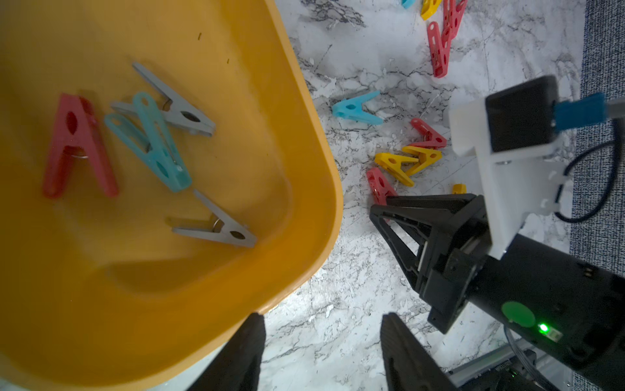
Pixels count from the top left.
A box must be placed so both the yellow clothespin near [389, 160] and the grey clothespin near [183, 116] are to its right in the image. Which one should it sit just beside, the grey clothespin near [183, 116] or the yellow clothespin near [389, 160]?
a: the grey clothespin
b: the yellow clothespin
a: the grey clothespin
Where should a robot be, left or right of the grey clothespin near [183, 116], to pull it away from the side edge of the picture it's nearest?
a: right
b: left
a: right
If the robot grabbed at the view's centre and missed the teal clothespin near [153, 145], on which side of the teal clothespin near [153, 145] did that attempt land, left or right?
a: right
b: left
a: right
Listing the teal clothespin near [153, 145] and the yellow clothespin near [389, 160] by position from left to right, someone accidentally reversed the order. Which ended up first, the yellow clothespin near [389, 160] or the teal clothespin near [153, 145]?
a: the teal clothespin
b: the yellow clothespin
b: the yellow clothespin
